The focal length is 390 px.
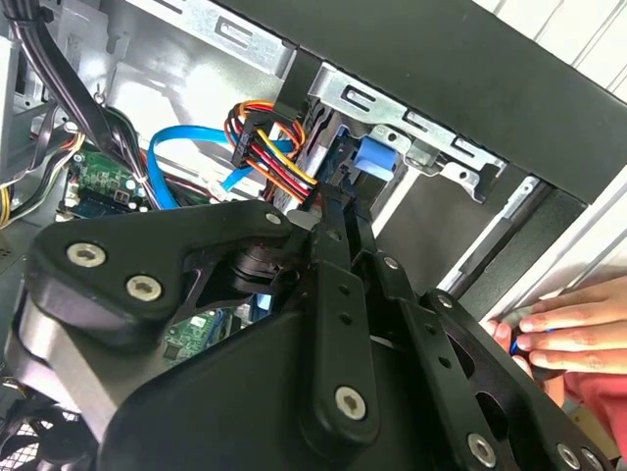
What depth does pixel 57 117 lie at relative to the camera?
0.844 feet

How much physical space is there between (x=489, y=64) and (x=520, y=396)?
10.3 centimetres

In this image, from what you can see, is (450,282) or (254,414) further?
(450,282)

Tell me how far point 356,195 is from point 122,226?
106mm

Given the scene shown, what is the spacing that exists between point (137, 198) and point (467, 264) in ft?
0.84

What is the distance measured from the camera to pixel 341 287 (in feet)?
0.31

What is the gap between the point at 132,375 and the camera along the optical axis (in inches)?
2.57

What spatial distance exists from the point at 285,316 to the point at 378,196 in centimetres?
10.2

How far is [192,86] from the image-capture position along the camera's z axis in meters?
0.29

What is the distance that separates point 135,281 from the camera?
0.230 feet

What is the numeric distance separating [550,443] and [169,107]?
0.31 metres

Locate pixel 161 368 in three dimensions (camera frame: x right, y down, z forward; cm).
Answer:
(-2.7, 2.4, 6.9)

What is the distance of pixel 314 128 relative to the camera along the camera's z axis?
211 millimetres

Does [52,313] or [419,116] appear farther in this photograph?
[419,116]

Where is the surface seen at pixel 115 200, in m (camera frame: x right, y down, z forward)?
(-0.159, -0.027, 0.314)

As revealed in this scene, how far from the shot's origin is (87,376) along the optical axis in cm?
6.4

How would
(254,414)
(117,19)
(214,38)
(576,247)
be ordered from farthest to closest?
1. (576,247)
2. (117,19)
3. (214,38)
4. (254,414)

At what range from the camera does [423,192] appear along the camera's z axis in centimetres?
27.6

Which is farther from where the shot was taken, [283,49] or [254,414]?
[283,49]

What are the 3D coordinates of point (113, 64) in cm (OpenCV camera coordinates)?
(-11.8, -10.0, 22.8)

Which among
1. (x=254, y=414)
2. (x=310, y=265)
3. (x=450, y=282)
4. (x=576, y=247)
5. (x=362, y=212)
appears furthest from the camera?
(x=576, y=247)

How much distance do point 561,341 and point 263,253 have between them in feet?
1.20

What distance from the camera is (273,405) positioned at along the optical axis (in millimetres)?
65
